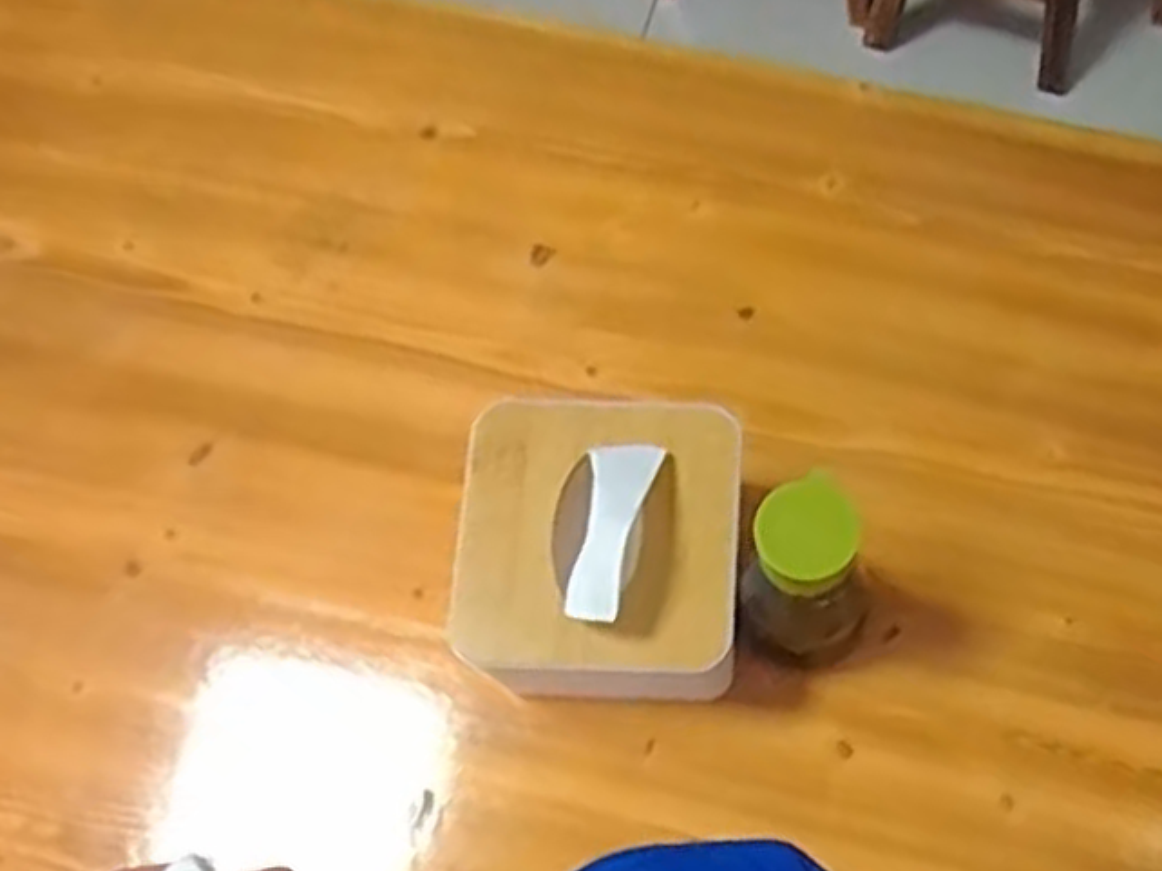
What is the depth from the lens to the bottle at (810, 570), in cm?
55.3
